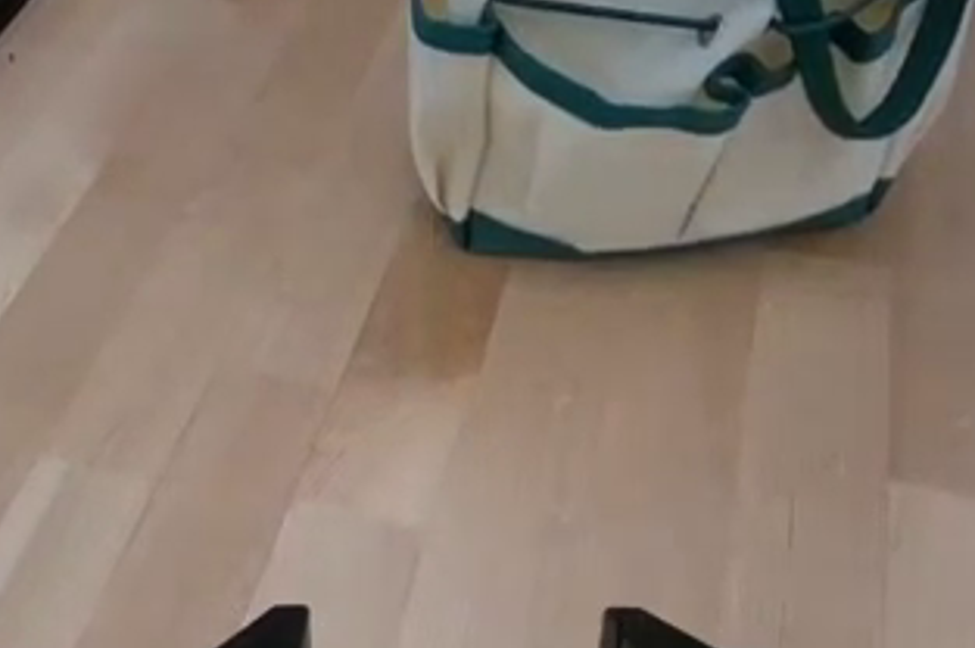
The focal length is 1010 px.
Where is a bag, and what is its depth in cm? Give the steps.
Position in the image: (661, 91)
Edge pixels: (409, 79), (954, 79)
Size in pixels = 954 − 409 = 545 px
Physical size ≈ 18.1 cm
Distance = focal length × physical size / size in pixels = 1010 × 18.1 / 545 = 33.5 cm
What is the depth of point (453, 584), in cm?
31.8
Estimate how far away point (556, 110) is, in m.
0.33
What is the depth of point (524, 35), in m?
0.32
